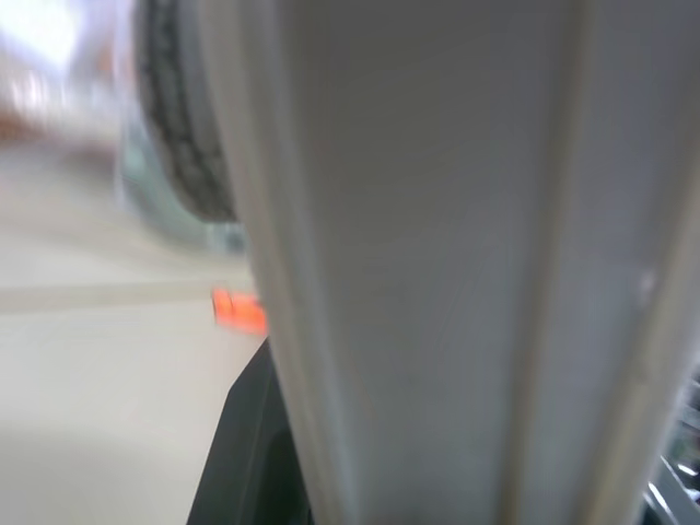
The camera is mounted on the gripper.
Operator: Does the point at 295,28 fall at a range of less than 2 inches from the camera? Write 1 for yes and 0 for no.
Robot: 1
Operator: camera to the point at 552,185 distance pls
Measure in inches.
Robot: Close to 1.5 inches.
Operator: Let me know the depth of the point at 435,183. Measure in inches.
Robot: Roughly 1.5 inches.
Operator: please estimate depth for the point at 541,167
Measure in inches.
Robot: It's about 1.5 inches away.
